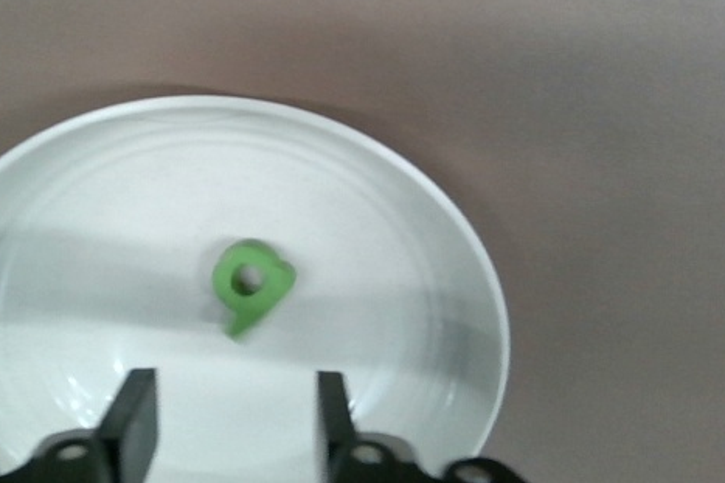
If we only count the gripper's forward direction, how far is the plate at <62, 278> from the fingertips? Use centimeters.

Around 4.5 cm.

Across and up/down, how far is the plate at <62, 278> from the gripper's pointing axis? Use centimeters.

Left: 6.3 cm; up: 2.3 cm.

